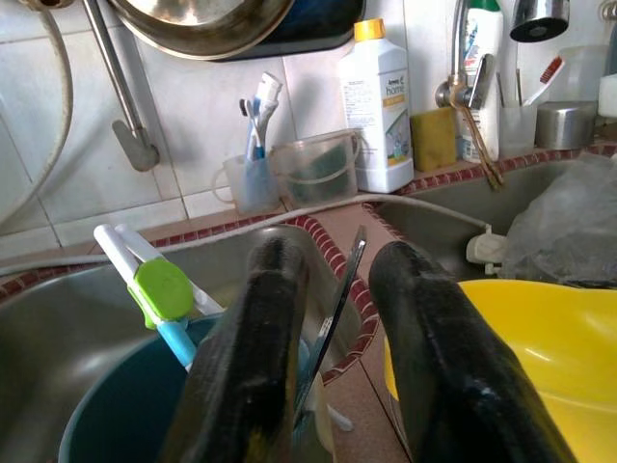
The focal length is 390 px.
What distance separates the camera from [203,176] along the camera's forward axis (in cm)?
58.9

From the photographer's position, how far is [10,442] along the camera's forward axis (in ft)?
1.35

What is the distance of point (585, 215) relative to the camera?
1.703 ft

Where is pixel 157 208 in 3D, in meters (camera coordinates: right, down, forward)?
(-0.238, -0.034, 0.588)

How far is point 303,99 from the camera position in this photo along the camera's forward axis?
585 millimetres

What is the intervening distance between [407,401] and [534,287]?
17.2 centimetres

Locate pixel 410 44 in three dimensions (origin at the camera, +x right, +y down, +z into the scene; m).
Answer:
(0.150, -0.288, 0.594)

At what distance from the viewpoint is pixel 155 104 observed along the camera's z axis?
0.54 metres

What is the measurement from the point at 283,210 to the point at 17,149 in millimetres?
369

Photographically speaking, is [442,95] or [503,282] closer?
[503,282]

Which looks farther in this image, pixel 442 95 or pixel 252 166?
pixel 442 95

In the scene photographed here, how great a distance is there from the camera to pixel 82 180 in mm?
549

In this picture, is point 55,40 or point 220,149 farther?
point 220,149

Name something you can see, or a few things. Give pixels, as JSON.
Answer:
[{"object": "thin utensil", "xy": [332, 317]}, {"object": "teal cup", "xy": [130, 410]}]

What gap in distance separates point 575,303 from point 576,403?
0.10 meters

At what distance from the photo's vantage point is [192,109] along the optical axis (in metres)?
0.55

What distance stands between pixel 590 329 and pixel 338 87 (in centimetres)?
48.7

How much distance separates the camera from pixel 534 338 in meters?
0.21
